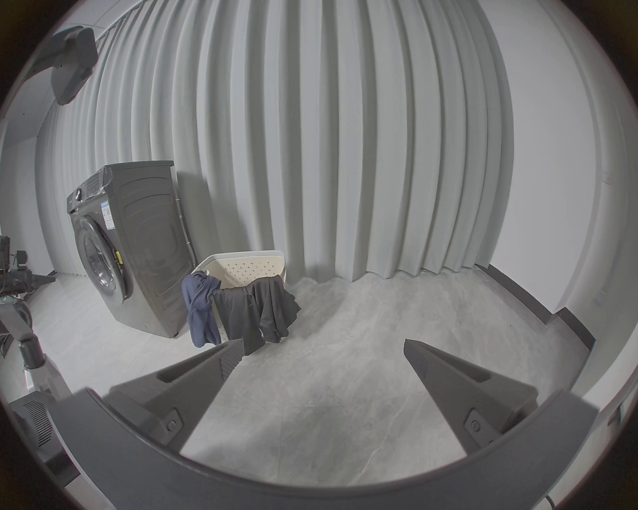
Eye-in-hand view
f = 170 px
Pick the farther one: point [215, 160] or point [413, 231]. Point [413, 231]
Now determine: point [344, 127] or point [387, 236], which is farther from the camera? Point [387, 236]
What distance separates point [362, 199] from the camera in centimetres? 91.4 cm
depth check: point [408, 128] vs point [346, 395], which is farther Point [408, 128]
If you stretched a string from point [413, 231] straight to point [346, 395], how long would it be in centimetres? 99.7 cm
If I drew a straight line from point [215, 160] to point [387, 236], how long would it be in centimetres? 110.1 cm
